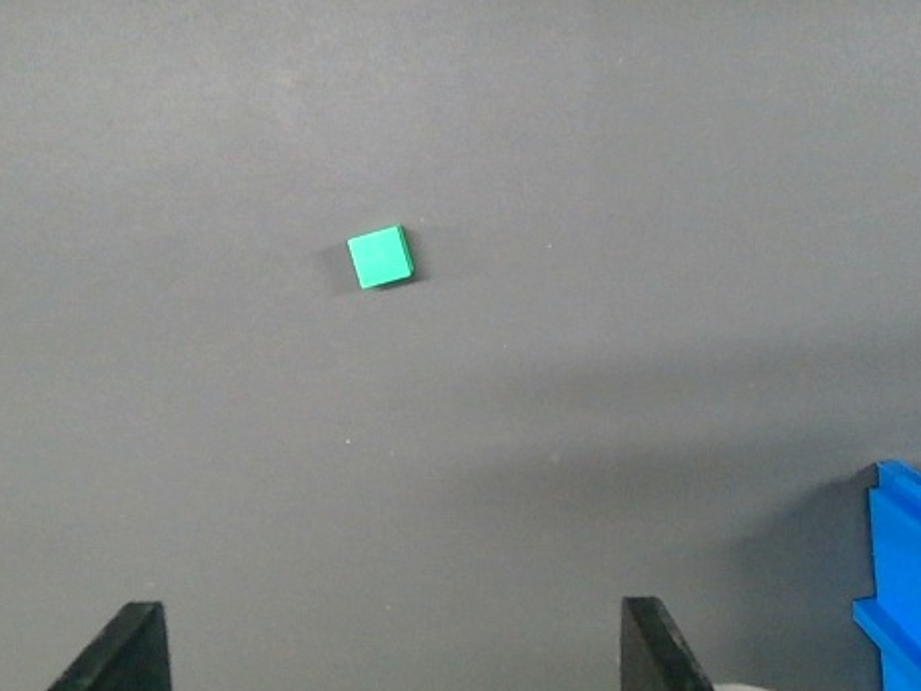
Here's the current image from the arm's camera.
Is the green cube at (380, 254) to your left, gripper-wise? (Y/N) Y
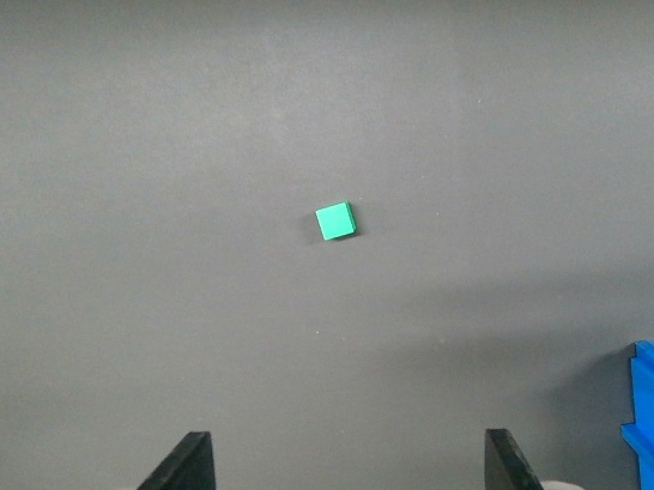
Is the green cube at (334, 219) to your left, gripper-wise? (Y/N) Y
